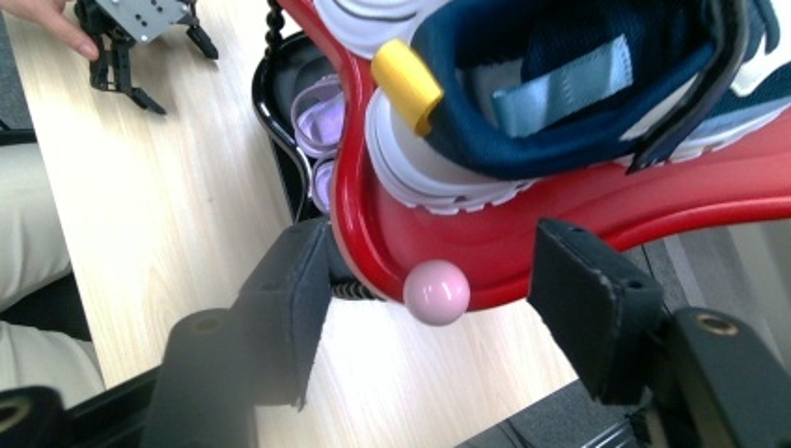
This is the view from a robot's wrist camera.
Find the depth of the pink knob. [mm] 184
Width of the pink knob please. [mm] 30
